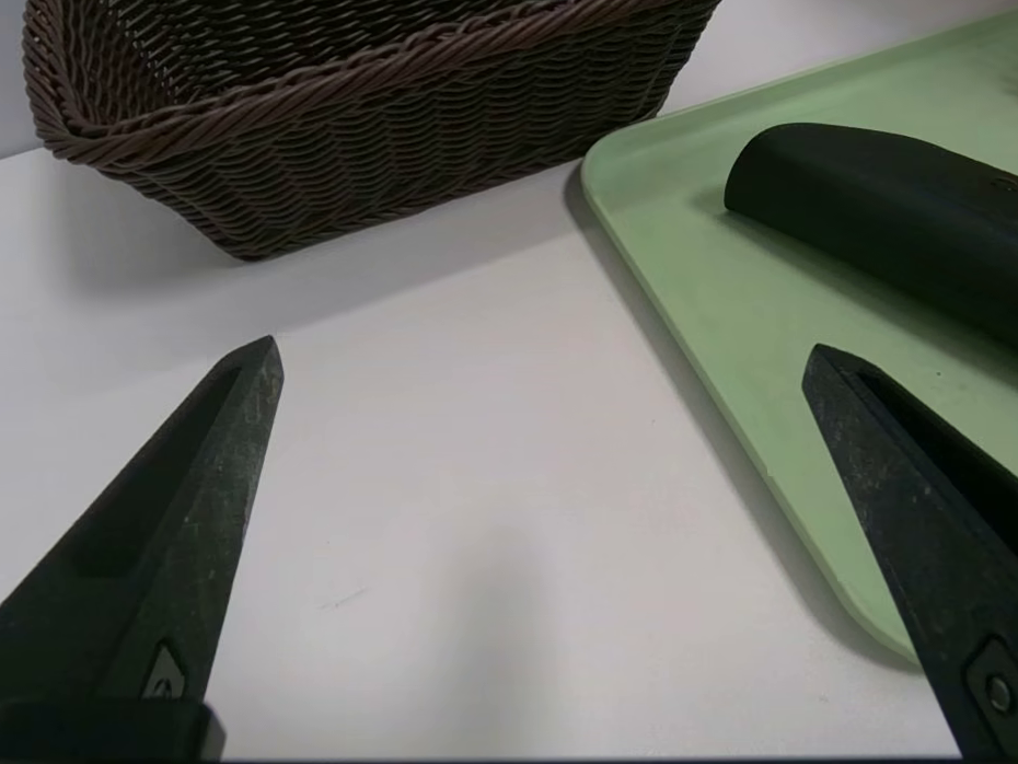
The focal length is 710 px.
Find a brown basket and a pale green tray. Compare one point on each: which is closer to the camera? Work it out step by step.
Brown basket: at (299, 110), depth ≈ 25.2 cm
Pale green tray: at (756, 299), depth ≈ 29.2 cm
Compare the depths: 25.2 < 29.2
Closer to the camera: brown basket
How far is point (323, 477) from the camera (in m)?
0.272
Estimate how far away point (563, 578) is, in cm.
23.8
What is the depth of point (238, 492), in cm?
10.0
